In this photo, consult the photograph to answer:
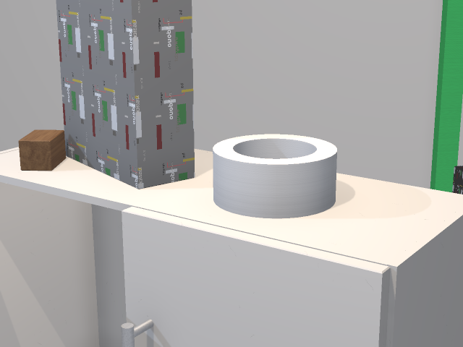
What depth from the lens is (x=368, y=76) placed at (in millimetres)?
3800

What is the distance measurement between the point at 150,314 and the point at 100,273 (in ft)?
1.164

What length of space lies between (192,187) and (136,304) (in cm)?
12.5

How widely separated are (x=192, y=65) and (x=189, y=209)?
15.0 centimetres

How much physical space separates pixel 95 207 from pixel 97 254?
0.066m

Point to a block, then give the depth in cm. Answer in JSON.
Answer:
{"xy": [42, 150], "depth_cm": 82.1}

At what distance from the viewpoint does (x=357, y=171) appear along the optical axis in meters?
3.939

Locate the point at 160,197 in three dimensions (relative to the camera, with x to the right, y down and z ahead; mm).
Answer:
(-66, 23, 738)

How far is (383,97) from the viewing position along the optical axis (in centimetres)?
380.8

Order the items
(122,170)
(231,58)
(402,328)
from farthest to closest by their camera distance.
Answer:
(231,58), (122,170), (402,328)

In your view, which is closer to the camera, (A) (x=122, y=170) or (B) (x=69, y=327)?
(A) (x=122, y=170)

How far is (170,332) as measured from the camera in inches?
27.69

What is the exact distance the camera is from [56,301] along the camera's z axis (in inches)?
39.62

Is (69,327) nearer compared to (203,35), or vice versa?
(69,327)

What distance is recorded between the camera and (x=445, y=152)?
377.0cm

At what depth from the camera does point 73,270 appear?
102.3cm

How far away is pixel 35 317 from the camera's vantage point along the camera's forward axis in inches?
38.57

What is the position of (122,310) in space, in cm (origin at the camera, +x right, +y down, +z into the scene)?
(-14.3, 18.0, 104.4)
